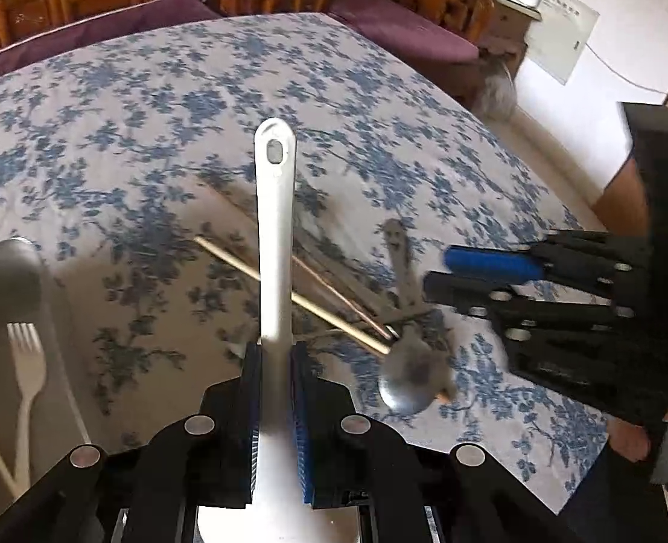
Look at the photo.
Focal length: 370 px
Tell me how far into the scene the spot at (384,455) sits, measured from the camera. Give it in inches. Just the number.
2.7
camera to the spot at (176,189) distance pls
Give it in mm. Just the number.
287
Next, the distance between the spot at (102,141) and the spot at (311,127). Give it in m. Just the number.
0.218
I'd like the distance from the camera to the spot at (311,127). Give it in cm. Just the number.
37.3
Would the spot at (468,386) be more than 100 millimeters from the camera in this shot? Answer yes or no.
Yes.
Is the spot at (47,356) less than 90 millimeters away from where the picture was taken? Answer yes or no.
No.
